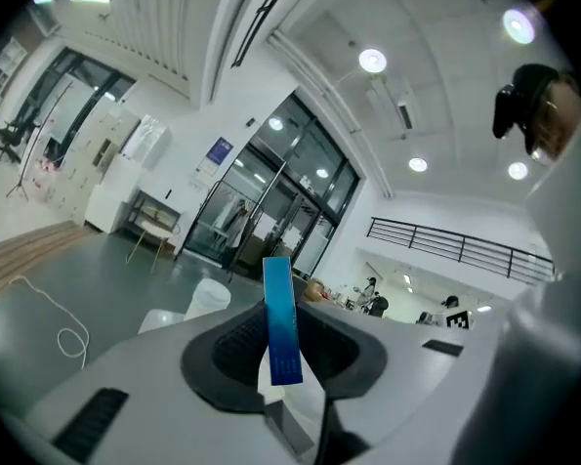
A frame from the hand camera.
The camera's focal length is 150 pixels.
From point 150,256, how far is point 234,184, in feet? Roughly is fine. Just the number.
6
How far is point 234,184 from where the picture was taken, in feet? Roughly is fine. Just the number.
9
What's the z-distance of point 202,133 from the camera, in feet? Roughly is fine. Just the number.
6
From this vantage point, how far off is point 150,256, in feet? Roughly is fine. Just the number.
5
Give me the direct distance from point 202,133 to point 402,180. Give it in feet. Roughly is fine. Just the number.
19
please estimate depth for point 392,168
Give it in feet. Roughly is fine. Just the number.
14
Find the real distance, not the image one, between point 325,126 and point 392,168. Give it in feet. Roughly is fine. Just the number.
9
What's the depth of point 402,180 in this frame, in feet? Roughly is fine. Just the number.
14
